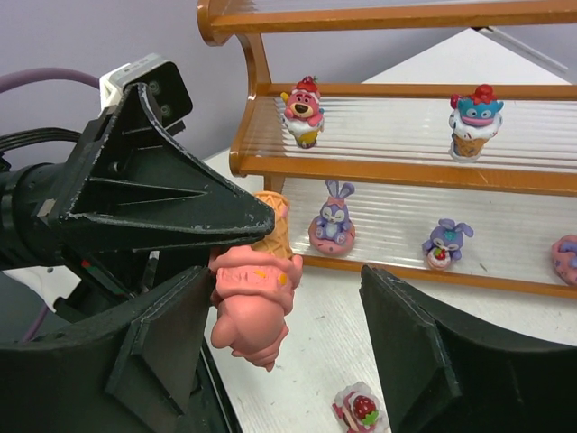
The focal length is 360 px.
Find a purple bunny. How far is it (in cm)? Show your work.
Position in the image: (447, 238)
Opposite edges: (432, 231), (461, 247)
Span in the image = √((461 - 432)² + (247 - 231)²) = 33 px
Actual span ≈ 3.7 cm
Depth = focal length · actual span / span in the image = 360 · 3.7 / 33 = 40.4 cm
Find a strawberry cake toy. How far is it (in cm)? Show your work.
Position in the image: (303, 117)
Opposite edges: (281, 117), (322, 109)
Span in the image = √((322 - 281)² + (117 - 109)²) = 42 px
Actual span ≈ 4.1 cm
Depth = focal length · actual span / span in the image = 360 · 4.1 / 42 = 35.1 cm
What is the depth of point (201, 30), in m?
0.292
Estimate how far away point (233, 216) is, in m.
0.147
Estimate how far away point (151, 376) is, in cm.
9.1
